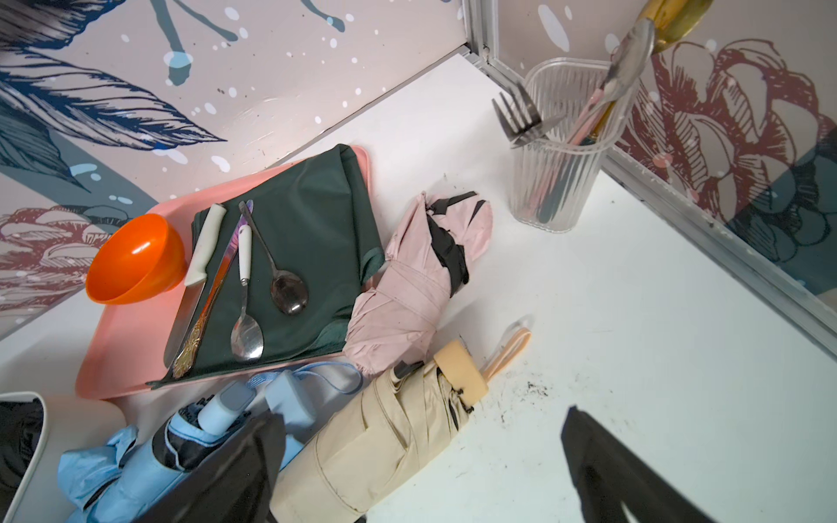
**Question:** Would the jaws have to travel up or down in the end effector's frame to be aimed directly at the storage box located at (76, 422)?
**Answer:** down

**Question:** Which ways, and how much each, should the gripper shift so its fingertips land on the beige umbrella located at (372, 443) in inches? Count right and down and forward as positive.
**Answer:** [-1.4, 4.3, 2.6]

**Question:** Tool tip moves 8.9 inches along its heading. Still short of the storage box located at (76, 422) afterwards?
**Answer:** Nope

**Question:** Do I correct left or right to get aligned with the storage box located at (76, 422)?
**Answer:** left

